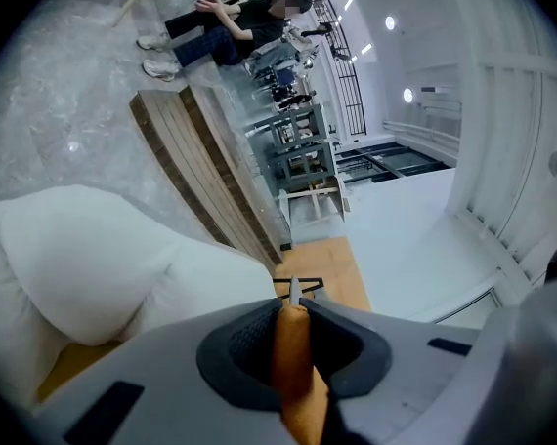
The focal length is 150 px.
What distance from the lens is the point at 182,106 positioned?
713 millimetres

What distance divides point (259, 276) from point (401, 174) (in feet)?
13.44

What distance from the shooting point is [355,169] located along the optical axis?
153.43 inches

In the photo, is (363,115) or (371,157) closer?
(371,157)

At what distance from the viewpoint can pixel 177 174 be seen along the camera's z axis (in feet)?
2.26

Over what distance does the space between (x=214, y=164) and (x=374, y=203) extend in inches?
88.32

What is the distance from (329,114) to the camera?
5344 millimetres

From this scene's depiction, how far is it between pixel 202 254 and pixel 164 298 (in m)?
0.08

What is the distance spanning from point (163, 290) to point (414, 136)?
7.10 meters

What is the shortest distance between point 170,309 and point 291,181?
177.4 centimetres

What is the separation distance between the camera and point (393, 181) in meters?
2.31

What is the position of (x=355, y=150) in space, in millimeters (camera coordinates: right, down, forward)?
(3004, -2900, 5143)

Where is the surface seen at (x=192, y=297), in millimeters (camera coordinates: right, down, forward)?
(-124, 106, 184)

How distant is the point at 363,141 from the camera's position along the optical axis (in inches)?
197.22

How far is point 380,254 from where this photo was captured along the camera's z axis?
141.4cm

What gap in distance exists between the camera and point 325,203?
2513 mm

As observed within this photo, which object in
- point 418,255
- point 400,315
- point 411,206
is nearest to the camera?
point 400,315

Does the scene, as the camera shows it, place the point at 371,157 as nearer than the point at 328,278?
No

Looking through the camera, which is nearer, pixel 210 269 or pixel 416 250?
pixel 210 269

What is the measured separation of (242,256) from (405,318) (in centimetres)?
149.4

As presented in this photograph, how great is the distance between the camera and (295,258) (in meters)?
1.65

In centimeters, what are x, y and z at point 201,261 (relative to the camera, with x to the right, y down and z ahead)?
(-11.3, 5.5, 20.1)

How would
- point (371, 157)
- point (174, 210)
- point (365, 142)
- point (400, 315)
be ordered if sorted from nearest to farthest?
1. point (174, 210)
2. point (400, 315)
3. point (371, 157)
4. point (365, 142)
